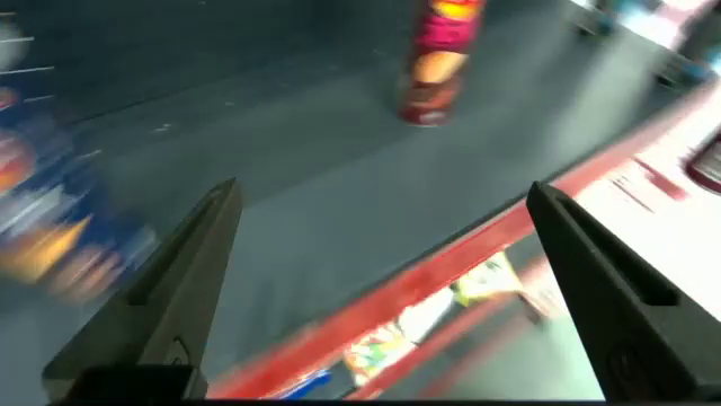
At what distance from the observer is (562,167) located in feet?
1.340

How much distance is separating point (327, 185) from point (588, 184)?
0.986ft

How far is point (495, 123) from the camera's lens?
0.454 m

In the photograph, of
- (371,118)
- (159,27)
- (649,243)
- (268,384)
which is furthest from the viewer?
(649,243)

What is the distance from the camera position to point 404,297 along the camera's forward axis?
1.090 feet

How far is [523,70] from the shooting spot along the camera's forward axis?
53.0cm

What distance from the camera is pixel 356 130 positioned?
44.4 centimetres

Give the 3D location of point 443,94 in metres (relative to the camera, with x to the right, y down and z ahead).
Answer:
(0.094, -0.132, 0.413)

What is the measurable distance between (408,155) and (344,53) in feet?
0.580

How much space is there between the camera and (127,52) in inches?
13.70

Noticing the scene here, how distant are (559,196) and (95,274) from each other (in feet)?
1.032

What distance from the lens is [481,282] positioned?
74.4 cm

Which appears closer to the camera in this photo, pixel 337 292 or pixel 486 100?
pixel 337 292

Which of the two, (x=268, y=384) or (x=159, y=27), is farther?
(x=159, y=27)

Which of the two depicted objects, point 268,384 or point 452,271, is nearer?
point 268,384

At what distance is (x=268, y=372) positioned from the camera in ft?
0.927

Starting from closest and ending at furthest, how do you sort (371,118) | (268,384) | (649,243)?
1. (268,384)
2. (371,118)
3. (649,243)

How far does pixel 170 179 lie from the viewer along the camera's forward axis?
38.9 cm

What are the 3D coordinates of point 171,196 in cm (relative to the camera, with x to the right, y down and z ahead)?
(-19.3, -1.5, 37.5)

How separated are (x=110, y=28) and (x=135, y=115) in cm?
9.0

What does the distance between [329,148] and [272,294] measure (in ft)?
0.611

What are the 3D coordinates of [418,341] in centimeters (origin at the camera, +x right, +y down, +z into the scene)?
(10.9, 24.3, 69.0)

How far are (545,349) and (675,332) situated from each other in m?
1.335
